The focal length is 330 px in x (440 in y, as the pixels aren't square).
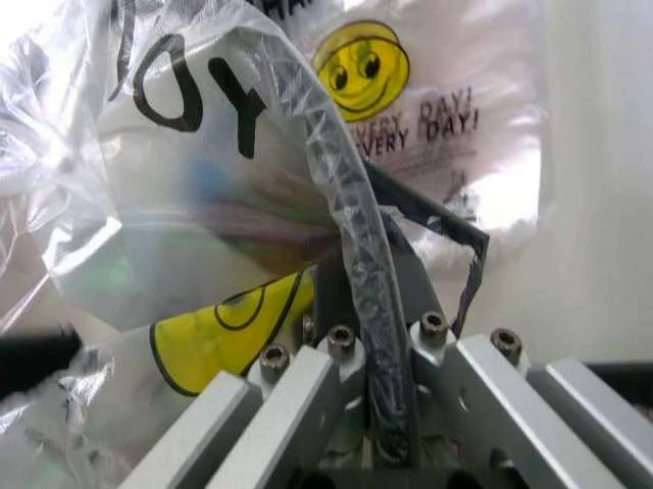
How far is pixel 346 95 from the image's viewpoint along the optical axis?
0.35 m

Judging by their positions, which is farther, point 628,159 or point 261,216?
point 628,159

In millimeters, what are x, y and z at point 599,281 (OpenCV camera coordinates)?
(310, 30, 367)

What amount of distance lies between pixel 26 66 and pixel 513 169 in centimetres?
33.7

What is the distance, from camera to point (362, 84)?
0.34 metres

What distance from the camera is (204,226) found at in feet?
0.43

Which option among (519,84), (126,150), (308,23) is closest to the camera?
(126,150)

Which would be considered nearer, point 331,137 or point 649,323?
point 331,137

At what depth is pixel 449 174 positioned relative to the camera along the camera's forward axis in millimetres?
343

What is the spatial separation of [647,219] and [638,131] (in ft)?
0.23

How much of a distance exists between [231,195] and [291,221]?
0.078 feet

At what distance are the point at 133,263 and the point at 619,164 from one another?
1.399ft

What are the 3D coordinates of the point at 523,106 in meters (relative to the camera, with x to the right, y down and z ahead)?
(0.176, -0.091, 0.287)

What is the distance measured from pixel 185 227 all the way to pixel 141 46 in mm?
50

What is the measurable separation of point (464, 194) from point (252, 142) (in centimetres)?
27.9

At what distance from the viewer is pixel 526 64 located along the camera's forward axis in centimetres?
27.8

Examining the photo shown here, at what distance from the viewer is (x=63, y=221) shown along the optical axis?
125 millimetres

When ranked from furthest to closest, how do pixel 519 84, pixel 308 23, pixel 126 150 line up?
pixel 308 23
pixel 519 84
pixel 126 150

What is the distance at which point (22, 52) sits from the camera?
0.412 ft

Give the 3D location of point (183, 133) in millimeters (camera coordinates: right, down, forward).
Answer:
(-50, -30, 118)

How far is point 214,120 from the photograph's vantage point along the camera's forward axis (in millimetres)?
115

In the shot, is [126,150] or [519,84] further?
[519,84]

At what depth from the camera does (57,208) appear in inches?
4.95
